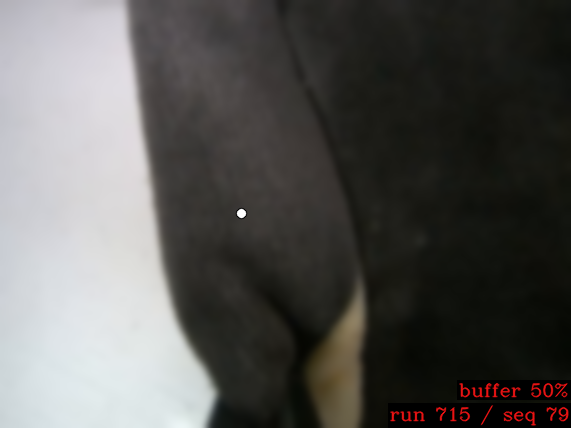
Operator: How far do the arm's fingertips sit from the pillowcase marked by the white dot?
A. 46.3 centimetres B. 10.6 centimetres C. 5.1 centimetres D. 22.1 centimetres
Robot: C
